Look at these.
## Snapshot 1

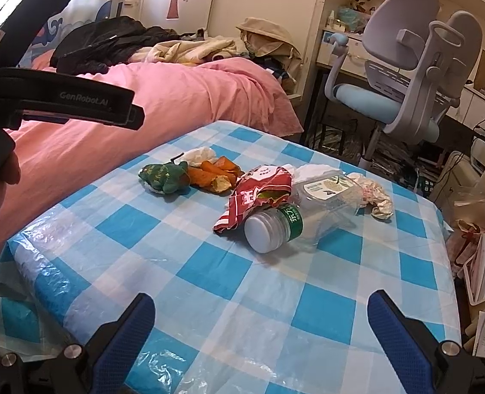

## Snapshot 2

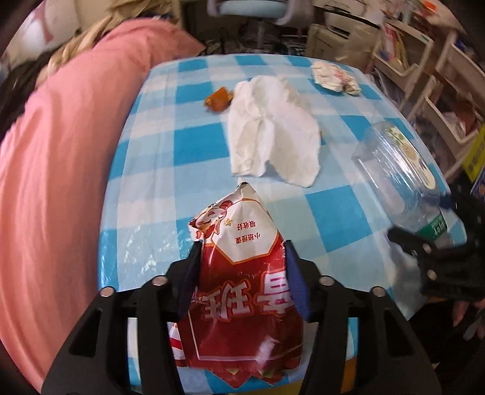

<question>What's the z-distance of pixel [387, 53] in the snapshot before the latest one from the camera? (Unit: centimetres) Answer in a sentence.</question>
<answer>In camera coordinates, pixel [387, 53] in the snapshot before the latest one has a depth of 60.5 cm.</answer>
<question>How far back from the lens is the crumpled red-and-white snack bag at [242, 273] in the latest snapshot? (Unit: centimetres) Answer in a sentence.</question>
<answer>The crumpled red-and-white snack bag at [242, 273] in the latest snapshot has a depth from the camera of 10.2 cm.</answer>
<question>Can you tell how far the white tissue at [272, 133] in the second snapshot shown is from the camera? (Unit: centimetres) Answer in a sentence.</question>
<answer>The camera is separated from the white tissue at [272, 133] in the second snapshot shown by 17.5 cm.</answer>
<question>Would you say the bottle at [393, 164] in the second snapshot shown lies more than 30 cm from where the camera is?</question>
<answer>nope</answer>
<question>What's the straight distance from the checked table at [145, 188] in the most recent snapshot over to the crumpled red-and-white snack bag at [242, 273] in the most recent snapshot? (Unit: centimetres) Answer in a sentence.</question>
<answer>The direct distance between the checked table at [145, 188] in the most recent snapshot and the crumpled red-and-white snack bag at [242, 273] in the most recent snapshot works out to 11.5 cm.</answer>
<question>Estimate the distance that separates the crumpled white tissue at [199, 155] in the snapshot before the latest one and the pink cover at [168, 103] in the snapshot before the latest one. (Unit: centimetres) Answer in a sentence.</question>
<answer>The distance separating the crumpled white tissue at [199, 155] in the snapshot before the latest one and the pink cover at [168, 103] in the snapshot before the latest one is roughly 19.1 cm.</answer>
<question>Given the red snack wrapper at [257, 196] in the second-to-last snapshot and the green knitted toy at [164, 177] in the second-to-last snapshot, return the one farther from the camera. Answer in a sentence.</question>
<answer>Between the red snack wrapper at [257, 196] in the second-to-last snapshot and the green knitted toy at [164, 177] in the second-to-last snapshot, the greater distance from the camera belongs to the green knitted toy.</answer>
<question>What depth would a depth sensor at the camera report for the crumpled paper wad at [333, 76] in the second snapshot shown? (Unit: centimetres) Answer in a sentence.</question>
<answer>The crumpled paper wad at [333, 76] in the second snapshot shown is at a depth of 24.0 cm.</answer>
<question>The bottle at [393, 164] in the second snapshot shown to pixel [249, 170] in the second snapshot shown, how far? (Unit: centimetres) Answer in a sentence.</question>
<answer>The 3D distance between the bottle at [393, 164] in the second snapshot shown and pixel [249, 170] in the second snapshot shown comes to 19.8 cm.</answer>
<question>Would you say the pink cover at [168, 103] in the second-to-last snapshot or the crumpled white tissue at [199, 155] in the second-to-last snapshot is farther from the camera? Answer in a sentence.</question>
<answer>Measured from the camera, the farther of the pink cover at [168, 103] in the second-to-last snapshot and the crumpled white tissue at [199, 155] in the second-to-last snapshot is the pink cover.</answer>
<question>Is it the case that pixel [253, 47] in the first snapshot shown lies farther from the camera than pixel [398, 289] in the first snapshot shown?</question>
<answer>yep</answer>
